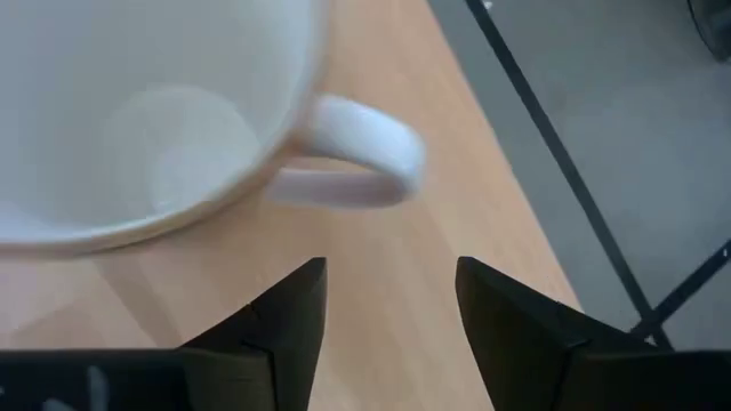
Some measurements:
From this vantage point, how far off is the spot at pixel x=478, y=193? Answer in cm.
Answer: 39cm.
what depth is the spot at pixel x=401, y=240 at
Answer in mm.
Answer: 357mm.
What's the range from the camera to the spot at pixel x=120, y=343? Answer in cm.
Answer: 28cm.
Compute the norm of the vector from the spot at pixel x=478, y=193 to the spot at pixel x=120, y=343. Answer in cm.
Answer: 34cm.
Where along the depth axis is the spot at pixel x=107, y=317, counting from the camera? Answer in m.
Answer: 0.28m.
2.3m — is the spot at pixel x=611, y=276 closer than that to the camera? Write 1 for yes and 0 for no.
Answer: 1
